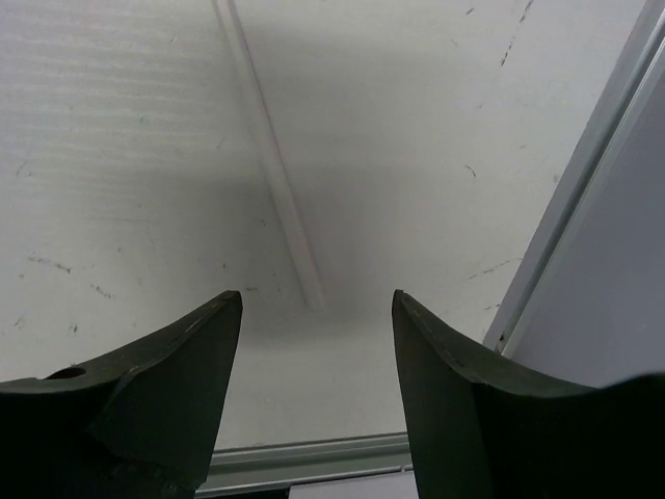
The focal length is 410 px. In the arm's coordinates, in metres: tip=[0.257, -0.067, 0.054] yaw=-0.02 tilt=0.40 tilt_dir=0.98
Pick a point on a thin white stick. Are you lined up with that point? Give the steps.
Thin white stick: pixel (247, 85)
Spot straight below the gripper: (297, 239)
Gap right in the image: about -0.015 m
Gap up in the image: about 0.068 m
Image right, in the arm's axes = (cos(yaw), sin(yaw)) = (cos(-0.02), sin(-0.02)) = (1.000, -0.020)
Image up, in the arm's axes = (-sin(yaw), cos(yaw)) = (0.020, 1.000)
Move = gap right * image right + gap up * image up = -0.015 * (1.000, -0.020) + 0.068 * (0.020, 1.000) = (-0.014, 0.068) m
New position = tip + move = (0.257, -0.067) + (-0.014, 0.068) = (0.243, 0.001) m
Length of the move = sqrt((-0.014)^2 + 0.068^2) = 0.069 m
Lined up (within 0.02 m)? 0.069 >= 0.02, so no
